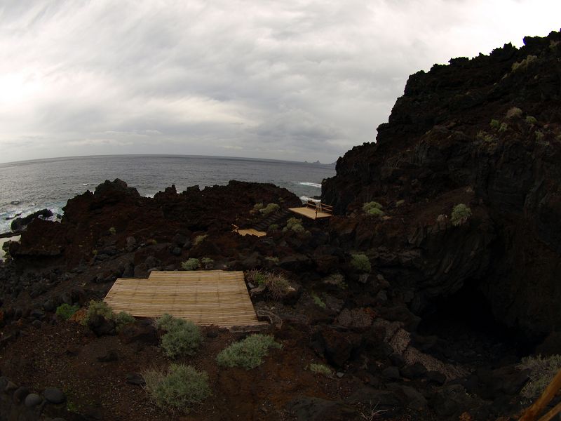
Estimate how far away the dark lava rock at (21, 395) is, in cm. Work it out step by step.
Endpoints: (25, 387), (17, 402)
True span ≈ 28.3 cm
Span in pixels = √((25 - 17)² + (402 - 387)²) = 17 px
Focal length ≈ 370 px
Depth = focal length × true span / span in pixels = 370 × 28.3 / 17 = 615.9 cm
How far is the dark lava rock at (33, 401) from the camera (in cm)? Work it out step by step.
Endpoints: (24, 400), (42, 400)
True span ≈ 29.1 cm
Span in pixels = 42 - 24 = 18 px
Depth = focal length × true span / span in pixels = 370 × 29.1 / 18 = 598.2 cm
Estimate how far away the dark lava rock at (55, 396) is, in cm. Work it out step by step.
Endpoints: (43, 395), (65, 395)
True span ≈ 36.7 cm
Span in pixels = 65 - 43 = 22 px
Depth = focal length × true span / span in pixels = 370 × 36.7 / 22 = 617.2 cm
